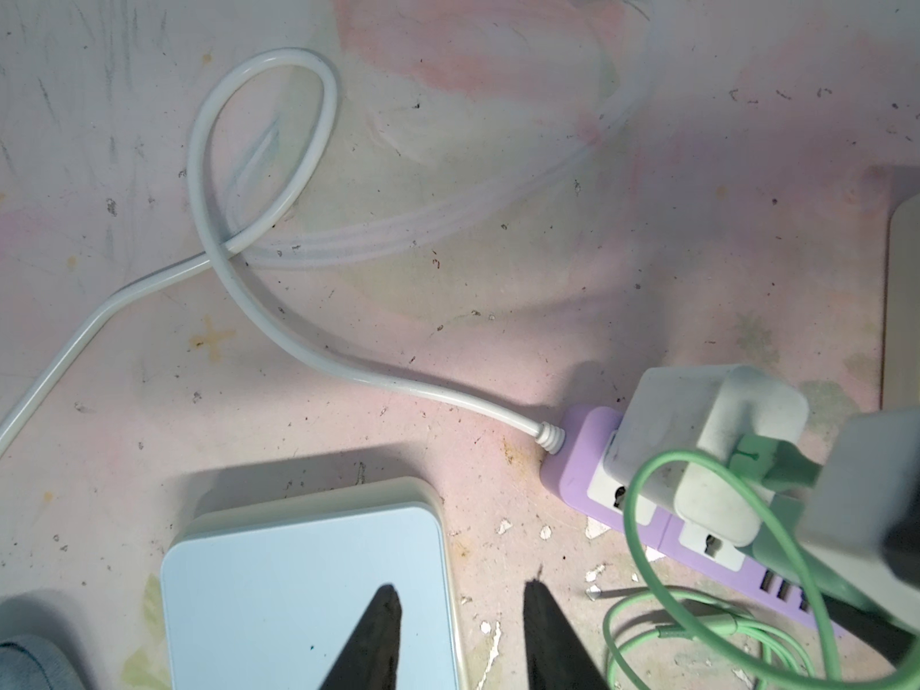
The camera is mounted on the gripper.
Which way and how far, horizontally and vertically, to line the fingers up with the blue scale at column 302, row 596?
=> 0.071 m to the left; 0.076 m down
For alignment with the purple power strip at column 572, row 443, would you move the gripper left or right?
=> right
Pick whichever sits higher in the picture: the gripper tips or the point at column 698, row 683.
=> the gripper tips
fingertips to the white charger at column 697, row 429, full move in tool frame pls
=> 0.081 m to the right; 0.011 m up; 0.047 m forward
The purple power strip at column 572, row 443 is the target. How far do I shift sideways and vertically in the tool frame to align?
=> 0.054 m to the right; 0.027 m down
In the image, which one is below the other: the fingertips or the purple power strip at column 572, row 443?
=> the fingertips
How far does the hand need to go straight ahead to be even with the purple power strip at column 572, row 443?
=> 0.090 m
